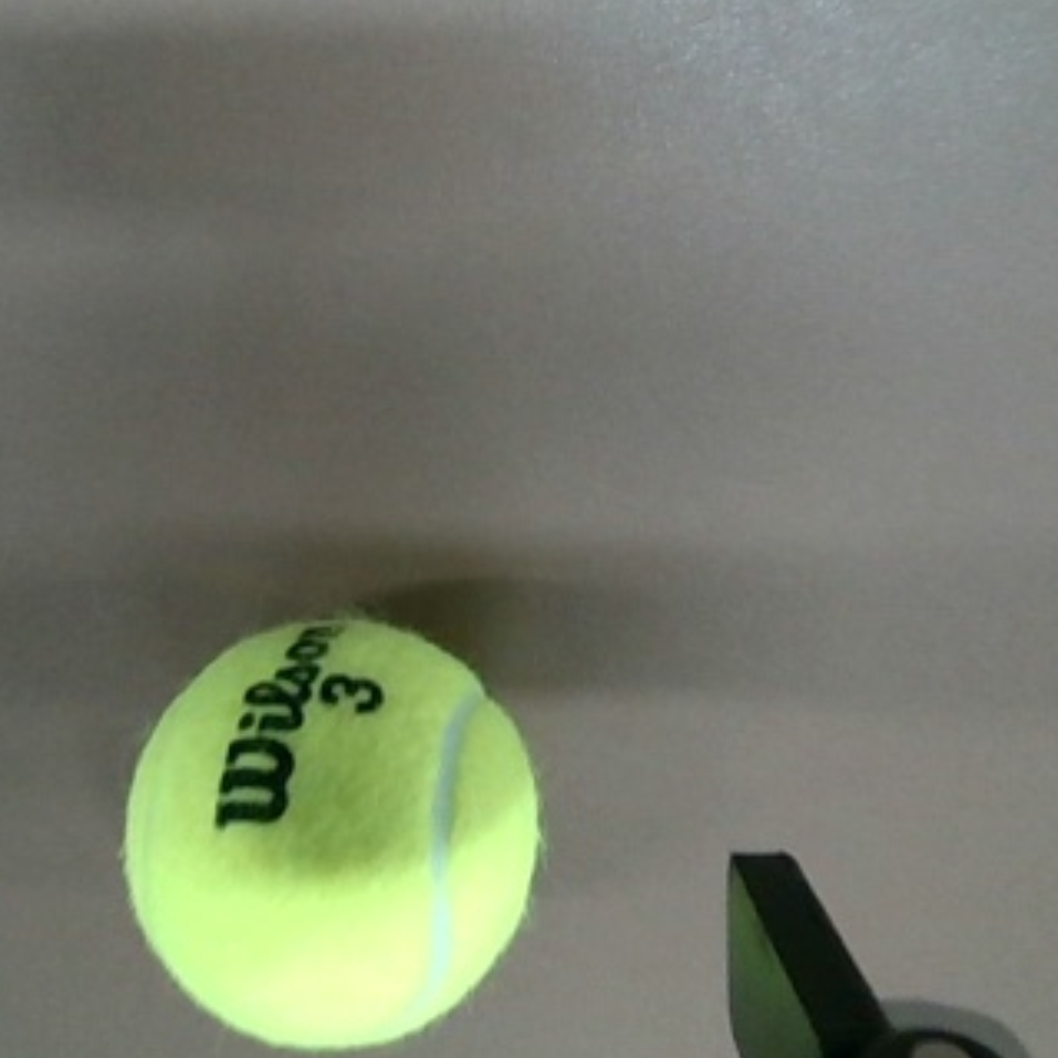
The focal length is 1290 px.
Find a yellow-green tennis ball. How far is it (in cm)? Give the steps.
Position in the image: (333, 834)
Edges: (333, 618), (333, 1049)
Span in pixels = 1049 - 618 = 431 px
Actual span ≈ 6.6 cm
Depth = focal length * actual span / span in pixels = 1290 * 6.6 / 431 = 19.8 cm
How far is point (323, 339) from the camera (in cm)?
22.5
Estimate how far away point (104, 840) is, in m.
0.252
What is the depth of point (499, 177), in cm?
21.7
